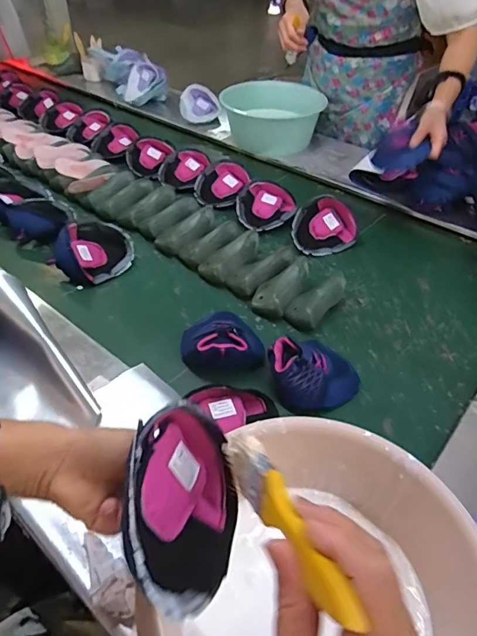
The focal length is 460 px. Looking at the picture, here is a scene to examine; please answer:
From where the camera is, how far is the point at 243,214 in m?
1.132

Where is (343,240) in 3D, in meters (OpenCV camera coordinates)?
(0.243, -0.178, 1.065)

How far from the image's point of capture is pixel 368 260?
3.373ft

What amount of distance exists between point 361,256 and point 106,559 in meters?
0.794

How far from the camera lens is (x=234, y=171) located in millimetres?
1208

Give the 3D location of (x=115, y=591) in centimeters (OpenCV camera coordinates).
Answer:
(-12.4, 27.6, 46.4)

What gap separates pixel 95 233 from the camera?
97.0 cm

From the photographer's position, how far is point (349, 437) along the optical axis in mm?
509

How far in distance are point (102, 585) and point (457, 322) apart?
74.3 cm

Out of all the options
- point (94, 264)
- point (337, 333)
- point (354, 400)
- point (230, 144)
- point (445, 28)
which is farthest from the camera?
point (230, 144)

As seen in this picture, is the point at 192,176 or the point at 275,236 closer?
the point at 275,236

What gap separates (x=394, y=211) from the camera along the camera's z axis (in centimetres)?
117.9

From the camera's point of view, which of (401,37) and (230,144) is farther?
(230,144)

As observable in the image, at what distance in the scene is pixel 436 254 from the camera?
1.052 m

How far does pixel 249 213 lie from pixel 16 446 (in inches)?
34.40

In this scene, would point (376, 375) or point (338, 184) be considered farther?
point (338, 184)

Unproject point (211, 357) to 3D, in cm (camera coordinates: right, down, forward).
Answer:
(-4.2, 6.1, 71.3)

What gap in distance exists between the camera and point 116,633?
0.461m

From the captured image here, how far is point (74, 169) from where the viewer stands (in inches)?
48.13

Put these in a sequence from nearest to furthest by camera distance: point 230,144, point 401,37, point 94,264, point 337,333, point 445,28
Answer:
point 337,333, point 94,264, point 445,28, point 401,37, point 230,144

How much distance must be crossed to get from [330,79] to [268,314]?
2.905ft

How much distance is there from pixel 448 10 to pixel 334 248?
627 millimetres

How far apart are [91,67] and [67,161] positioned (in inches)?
35.91
